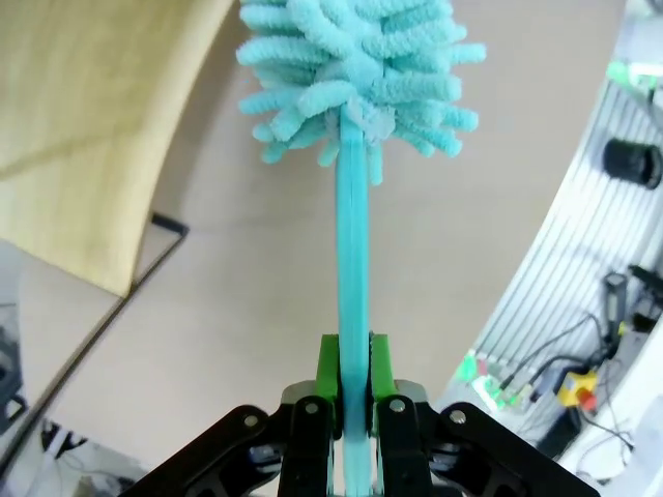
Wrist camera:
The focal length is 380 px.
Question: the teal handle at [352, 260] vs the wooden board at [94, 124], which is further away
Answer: The wooden board, I'd say.

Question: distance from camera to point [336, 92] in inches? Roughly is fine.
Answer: About 4 inches from the camera.

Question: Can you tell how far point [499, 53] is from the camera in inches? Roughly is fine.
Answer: About 13 inches from the camera.

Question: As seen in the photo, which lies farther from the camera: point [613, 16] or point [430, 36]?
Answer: Point [613, 16] lies farther out.

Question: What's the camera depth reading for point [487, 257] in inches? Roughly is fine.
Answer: Around 17 inches.

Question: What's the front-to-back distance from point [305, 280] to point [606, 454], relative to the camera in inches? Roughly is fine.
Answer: About 10 inches further away.

